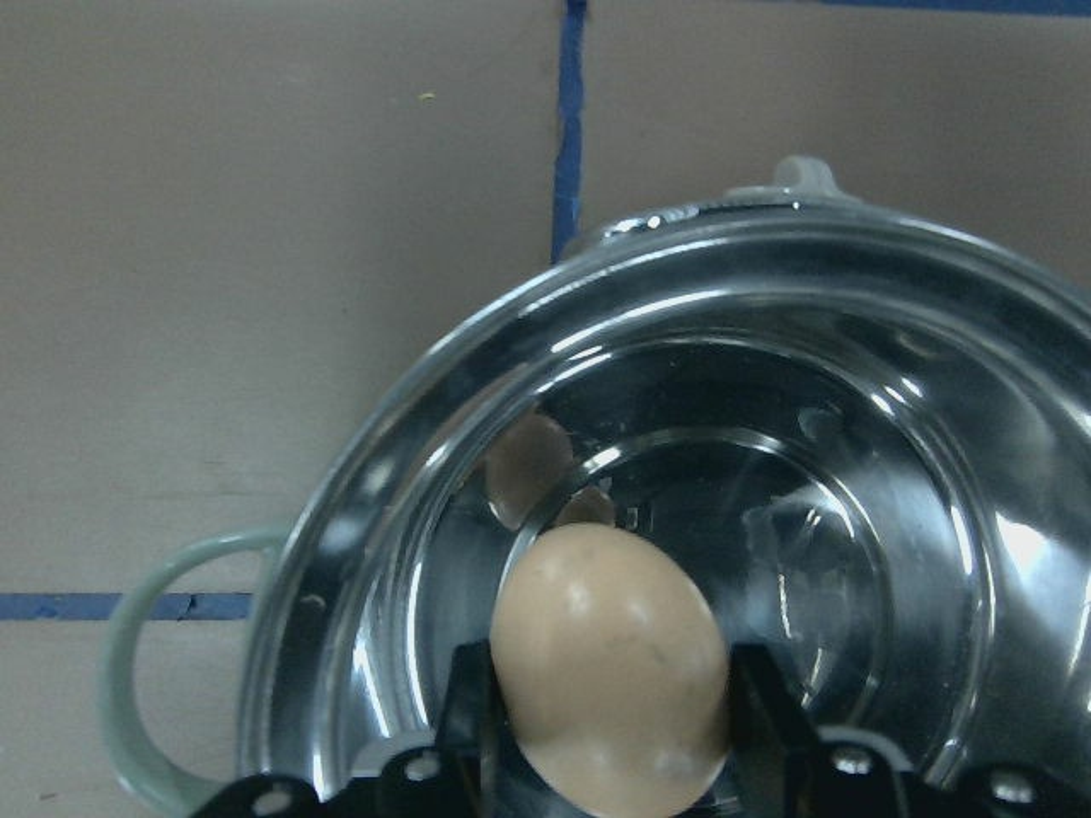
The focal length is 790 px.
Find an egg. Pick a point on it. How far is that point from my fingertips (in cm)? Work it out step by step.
Where the fingertips would meet: pixel (611, 695), depth ≈ 16.0 cm
Egg: pixel (607, 643), depth ≈ 14.3 cm
Ahead = object depth − fingertip depth = 14.3 − 16.0 = -1.7 cm
Right of the fingertips ≈ -0.2 cm
Down from the fingertips ≈ -1.6 cm
Straight-line distance = √(ahead² + right² + down²) = √((-1.7)² + (-0.2)² + (-1.6)²) = 2.3 cm
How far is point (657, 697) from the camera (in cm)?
14.1
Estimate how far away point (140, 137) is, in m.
0.29
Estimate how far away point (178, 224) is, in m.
0.29
